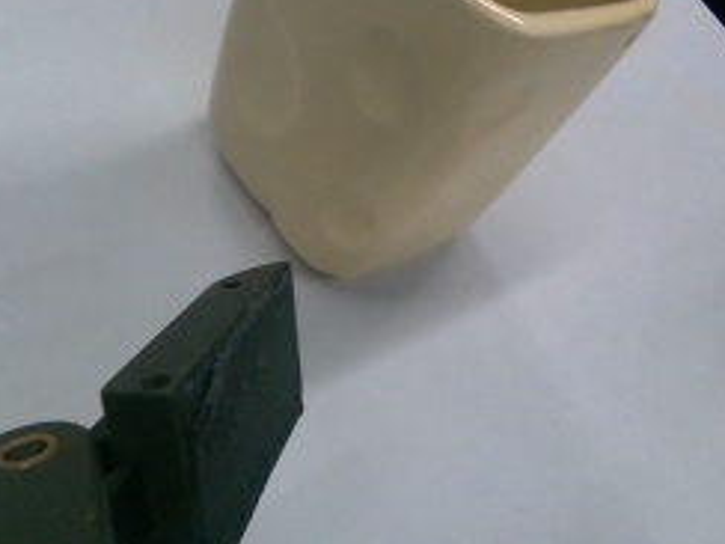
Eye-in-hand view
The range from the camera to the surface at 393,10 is 14 centimetres.
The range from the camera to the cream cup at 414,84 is 15 centimetres.
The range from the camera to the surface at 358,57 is 16 centimetres.
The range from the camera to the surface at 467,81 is 14 centimetres.
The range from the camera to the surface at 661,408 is 25 centimetres.
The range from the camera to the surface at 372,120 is 16 centimetres.
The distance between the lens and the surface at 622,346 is 26 centimetres.
